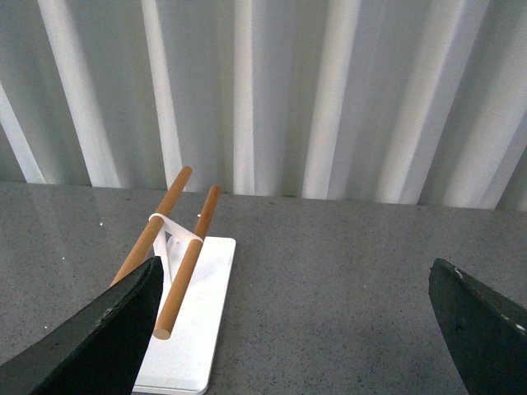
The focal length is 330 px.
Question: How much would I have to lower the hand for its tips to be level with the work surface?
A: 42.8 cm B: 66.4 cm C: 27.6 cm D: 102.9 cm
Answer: C: 27.6 cm

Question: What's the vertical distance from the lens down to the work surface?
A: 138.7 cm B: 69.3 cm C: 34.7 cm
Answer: C: 34.7 cm

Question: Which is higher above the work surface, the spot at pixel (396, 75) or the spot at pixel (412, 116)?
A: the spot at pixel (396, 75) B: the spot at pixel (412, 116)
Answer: A: the spot at pixel (396, 75)

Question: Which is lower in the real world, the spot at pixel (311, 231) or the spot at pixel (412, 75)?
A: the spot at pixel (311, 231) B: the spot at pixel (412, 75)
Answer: A: the spot at pixel (311, 231)

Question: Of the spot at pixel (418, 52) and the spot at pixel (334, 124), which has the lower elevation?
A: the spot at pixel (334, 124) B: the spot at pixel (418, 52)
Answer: A: the spot at pixel (334, 124)

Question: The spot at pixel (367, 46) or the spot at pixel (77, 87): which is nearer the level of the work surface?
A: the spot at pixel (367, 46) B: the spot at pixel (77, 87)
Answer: B: the spot at pixel (77, 87)

